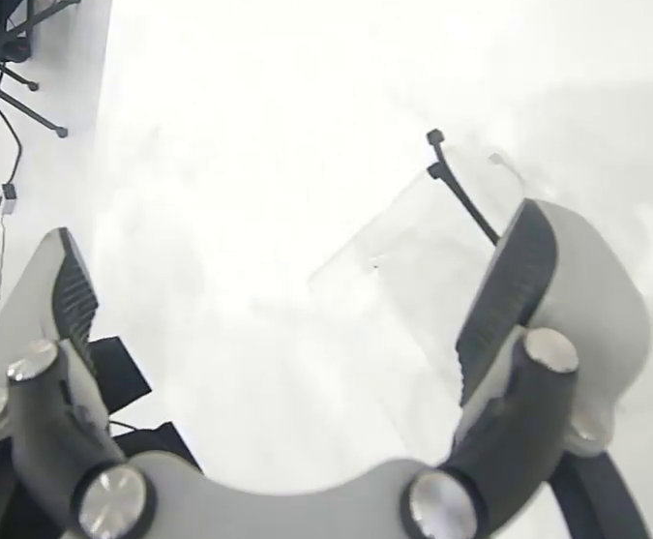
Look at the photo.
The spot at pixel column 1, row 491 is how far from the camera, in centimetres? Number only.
7.6

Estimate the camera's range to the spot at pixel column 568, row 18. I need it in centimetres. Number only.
14.7

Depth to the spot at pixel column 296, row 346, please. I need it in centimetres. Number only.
27.2

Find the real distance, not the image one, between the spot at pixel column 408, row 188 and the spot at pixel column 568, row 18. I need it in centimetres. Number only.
8.6

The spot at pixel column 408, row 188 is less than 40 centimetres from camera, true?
yes

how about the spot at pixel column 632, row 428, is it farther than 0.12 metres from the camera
yes

